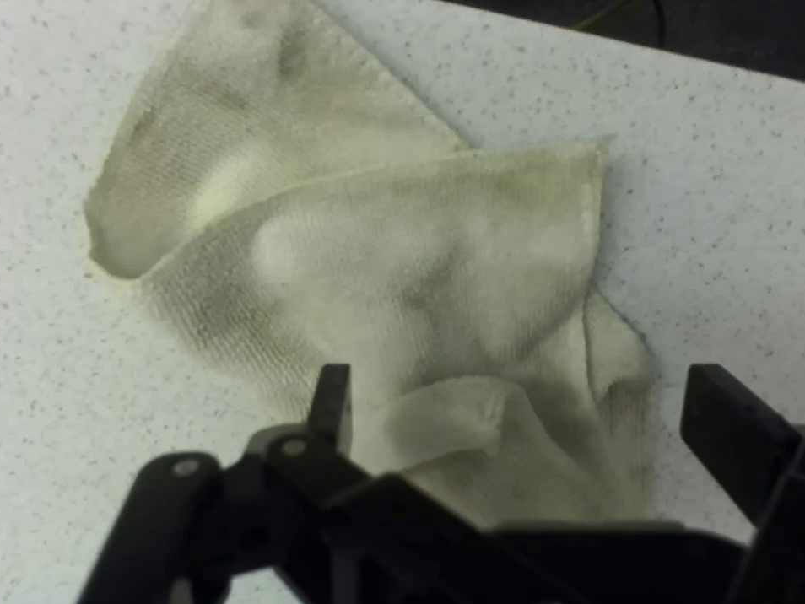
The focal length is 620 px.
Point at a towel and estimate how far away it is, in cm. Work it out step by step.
Position in the image: (311, 230)
Edges: (118, 133), (651, 386)
Span in pixels = sqrt((651 - 118)**2 + (386 - 133)**2) = 590 px
True span ~ 20.8 cm
Distance from the camera = focal length * true span / span in pixels = 620 * 20.8 / 590 = 21.9 cm
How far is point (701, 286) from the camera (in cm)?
23.3
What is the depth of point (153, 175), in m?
0.205
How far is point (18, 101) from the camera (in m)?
0.206
